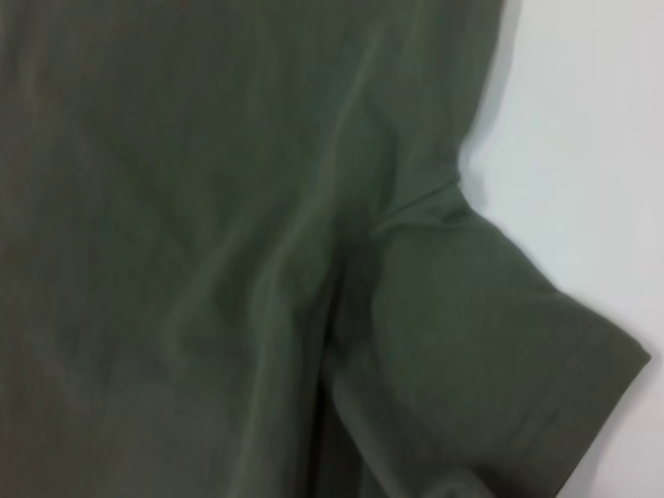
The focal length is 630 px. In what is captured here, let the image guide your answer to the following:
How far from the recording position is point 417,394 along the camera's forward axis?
0.740ft

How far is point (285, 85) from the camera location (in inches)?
11.15

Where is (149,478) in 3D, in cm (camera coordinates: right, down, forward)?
(-6.8, 8.2, 22.8)

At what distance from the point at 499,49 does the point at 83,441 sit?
23.0 cm

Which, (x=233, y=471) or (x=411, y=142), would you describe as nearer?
(x=233, y=471)

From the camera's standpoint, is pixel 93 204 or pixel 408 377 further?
pixel 93 204

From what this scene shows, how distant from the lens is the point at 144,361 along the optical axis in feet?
0.796

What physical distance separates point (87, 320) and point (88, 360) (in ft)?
0.056

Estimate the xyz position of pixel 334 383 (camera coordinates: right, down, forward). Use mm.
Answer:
(-1, 49, 231)

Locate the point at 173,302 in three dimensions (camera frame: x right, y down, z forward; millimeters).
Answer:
(-65, 21, 250)

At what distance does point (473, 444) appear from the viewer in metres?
0.216

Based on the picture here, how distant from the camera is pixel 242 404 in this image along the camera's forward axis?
0.756 ft

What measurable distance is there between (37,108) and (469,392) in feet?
0.782

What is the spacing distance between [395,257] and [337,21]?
4.72 inches

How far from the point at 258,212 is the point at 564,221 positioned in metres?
0.120

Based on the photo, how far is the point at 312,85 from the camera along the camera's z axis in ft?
0.920

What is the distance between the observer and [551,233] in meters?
0.236

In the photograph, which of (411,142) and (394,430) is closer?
(394,430)

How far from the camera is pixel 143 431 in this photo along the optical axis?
23.4cm

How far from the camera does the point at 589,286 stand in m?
0.226

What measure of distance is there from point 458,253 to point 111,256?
0.143m
